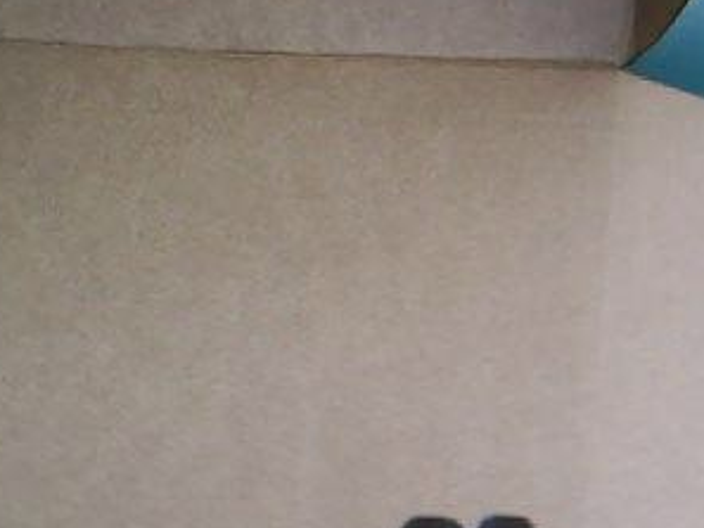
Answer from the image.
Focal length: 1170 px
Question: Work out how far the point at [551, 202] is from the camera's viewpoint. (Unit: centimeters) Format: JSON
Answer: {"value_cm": 27.6}

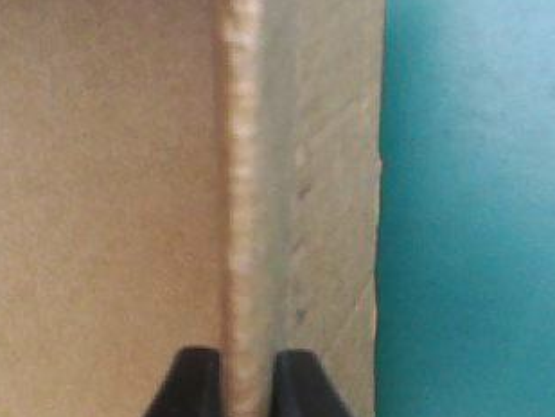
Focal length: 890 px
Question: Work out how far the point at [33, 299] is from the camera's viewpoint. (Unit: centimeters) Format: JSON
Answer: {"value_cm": 20.3}

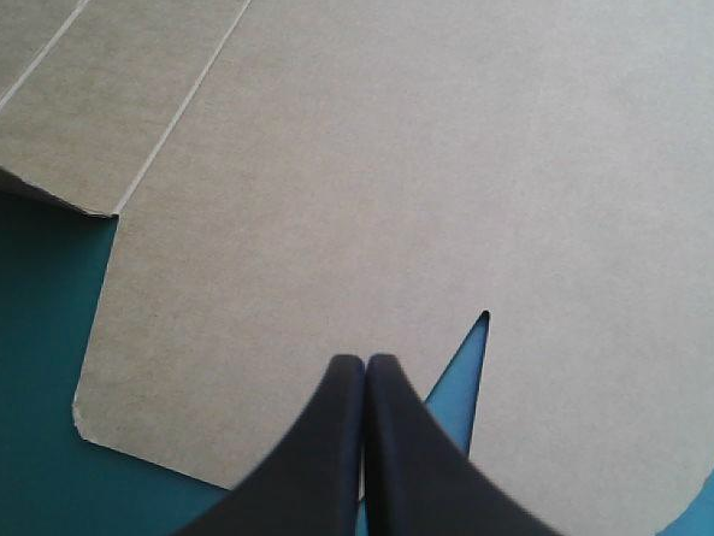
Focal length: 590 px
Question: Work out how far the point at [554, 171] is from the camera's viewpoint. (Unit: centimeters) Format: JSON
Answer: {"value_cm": 25.8}

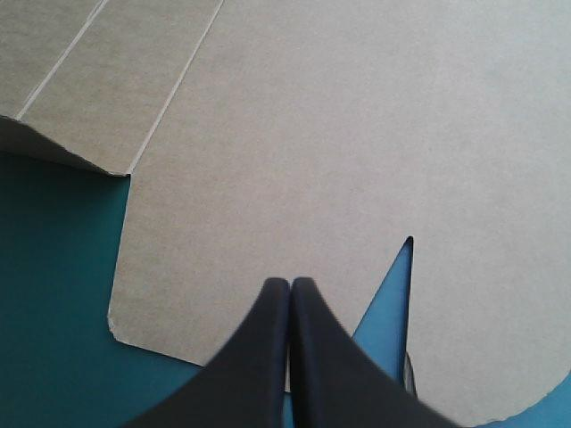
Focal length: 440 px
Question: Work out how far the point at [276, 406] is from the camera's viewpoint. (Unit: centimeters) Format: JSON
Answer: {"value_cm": 6.4}

